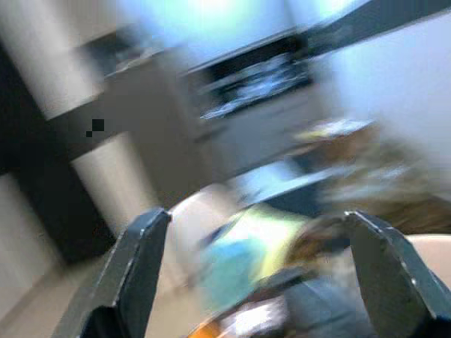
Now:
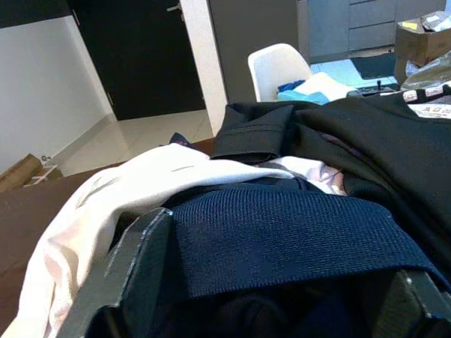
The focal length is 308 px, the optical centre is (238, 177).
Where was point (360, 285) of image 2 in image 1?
on the gripper
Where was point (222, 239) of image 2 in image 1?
out of view
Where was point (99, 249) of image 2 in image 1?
out of view
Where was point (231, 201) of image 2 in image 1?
out of view
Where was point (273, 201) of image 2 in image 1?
out of view
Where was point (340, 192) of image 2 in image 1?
out of view
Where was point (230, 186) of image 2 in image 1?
out of view
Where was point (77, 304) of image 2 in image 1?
on the gripper
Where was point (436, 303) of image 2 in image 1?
on the gripper
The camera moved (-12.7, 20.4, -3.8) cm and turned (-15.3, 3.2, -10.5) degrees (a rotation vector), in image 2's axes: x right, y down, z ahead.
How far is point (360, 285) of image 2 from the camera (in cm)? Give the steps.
In image 1: it moves with the camera, so can't triangulate
Depth by eye ≈ 9.3 cm
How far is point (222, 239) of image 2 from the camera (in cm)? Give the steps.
In image 1: out of view, so can't triangulate
Depth by eye ≈ 9.9 cm
